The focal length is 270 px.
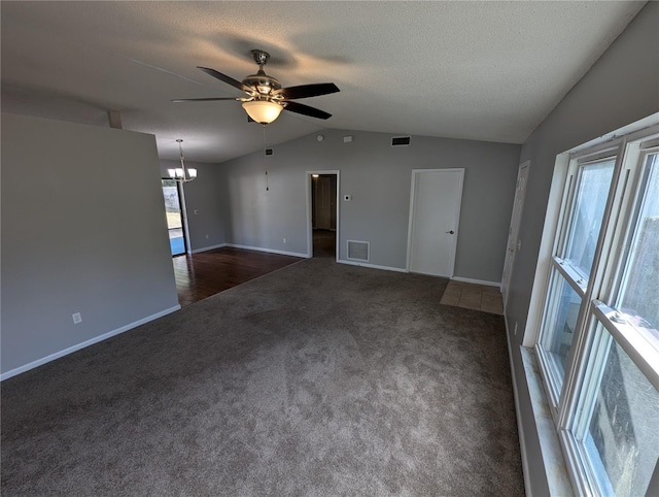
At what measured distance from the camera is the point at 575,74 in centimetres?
146

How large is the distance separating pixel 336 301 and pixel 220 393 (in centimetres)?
212

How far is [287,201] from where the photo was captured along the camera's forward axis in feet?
21.2

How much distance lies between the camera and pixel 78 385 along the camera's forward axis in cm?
239

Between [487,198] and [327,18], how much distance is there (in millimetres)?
4085

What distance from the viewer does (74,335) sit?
2893 mm

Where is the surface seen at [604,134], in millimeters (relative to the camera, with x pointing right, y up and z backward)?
(1174, 485, -1155)

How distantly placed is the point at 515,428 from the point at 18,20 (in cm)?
428

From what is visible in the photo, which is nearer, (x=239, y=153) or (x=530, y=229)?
(x=530, y=229)

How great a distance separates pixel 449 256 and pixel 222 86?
434 centimetres

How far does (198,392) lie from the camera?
2.28 meters

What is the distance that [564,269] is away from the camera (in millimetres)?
1692

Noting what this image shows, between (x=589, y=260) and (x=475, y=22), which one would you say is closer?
(x=475, y=22)

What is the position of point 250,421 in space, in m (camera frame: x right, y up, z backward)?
(-0.58, -1.28, -2.01)

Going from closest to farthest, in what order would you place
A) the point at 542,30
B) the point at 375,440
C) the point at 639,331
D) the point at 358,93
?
the point at 639,331 → the point at 542,30 → the point at 375,440 → the point at 358,93

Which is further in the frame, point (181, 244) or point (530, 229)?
point (181, 244)

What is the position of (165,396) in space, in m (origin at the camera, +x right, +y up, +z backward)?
(-1.36, -1.22, -2.24)

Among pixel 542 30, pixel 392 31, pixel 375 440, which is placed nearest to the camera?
pixel 542 30

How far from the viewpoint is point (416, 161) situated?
4.86 m

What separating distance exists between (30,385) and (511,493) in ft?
12.4

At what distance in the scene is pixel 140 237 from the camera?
3.34m

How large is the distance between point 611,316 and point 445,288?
144 inches

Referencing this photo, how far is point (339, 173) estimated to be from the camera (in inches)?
221
